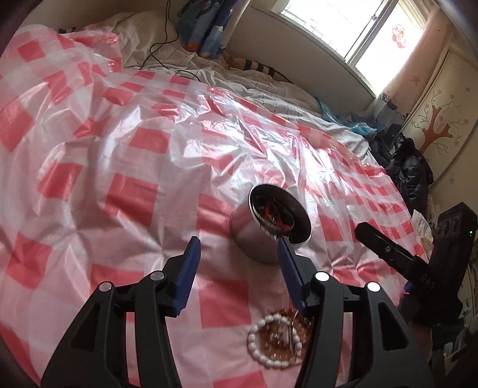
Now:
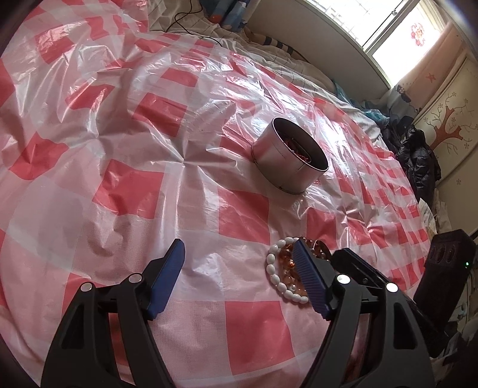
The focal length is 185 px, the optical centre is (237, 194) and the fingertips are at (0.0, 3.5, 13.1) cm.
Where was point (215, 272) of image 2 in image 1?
[201, 361]
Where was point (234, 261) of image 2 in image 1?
[217, 348]
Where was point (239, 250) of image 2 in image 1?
[222, 337]
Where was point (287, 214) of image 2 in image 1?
[267, 291]
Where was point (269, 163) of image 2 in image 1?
[248, 240]
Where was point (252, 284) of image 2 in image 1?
[234, 363]
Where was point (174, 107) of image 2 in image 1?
[144, 190]
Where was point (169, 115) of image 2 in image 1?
[140, 202]
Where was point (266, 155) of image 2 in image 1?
[244, 232]
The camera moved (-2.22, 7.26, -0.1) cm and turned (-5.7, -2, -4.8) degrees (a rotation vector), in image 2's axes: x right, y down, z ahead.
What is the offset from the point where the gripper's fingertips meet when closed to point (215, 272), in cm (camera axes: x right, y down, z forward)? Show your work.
Same point in image 1: (201, 361)
Lens distortion: too large to triangulate
Estimated depth ≈ 12.3 cm
Right of the camera ≈ -1.6 cm
Down from the camera ≈ 5.6 cm
Offset = (right, down, depth) - fingertips = (-1.6, 5.6, 12.3) - (0.0, 3.5, 13.1) = (-1.6, 2.1, -0.8) cm
Is that point where the fingertips would close? no
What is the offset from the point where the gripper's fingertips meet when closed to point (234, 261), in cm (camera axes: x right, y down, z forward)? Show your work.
Same point in image 1: (217, 348)
Lens distortion: too large to triangulate
Estimated depth ≈ 13.8 cm
Right of the camera ≈ -0.3 cm
Down from the camera ≈ 5.3 cm
Offset = (right, down, depth) - fingertips = (-0.3, 5.3, 13.8) - (0.0, 3.5, 13.1) = (-0.3, 1.8, 0.7) cm
Is that point where the fingertips would close? no
